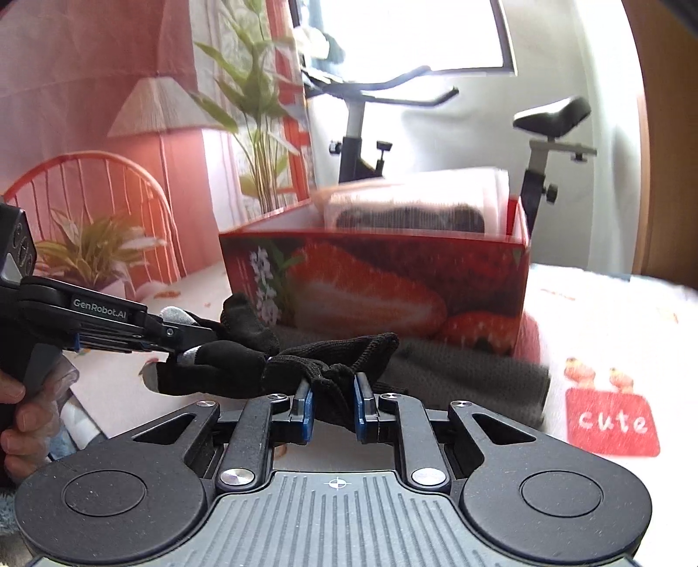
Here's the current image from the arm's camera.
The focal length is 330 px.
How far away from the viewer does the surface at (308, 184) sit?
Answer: The depth is 916 millimeters.
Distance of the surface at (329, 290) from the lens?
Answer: Estimated at 287 millimeters.
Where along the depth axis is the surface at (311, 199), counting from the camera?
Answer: About 466 millimeters from the camera.
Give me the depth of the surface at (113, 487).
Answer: Approximately 49 millimeters.
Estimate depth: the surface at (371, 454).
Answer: I'd estimate 203 millimeters.
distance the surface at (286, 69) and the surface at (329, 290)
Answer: Straight line: 809 millimeters.
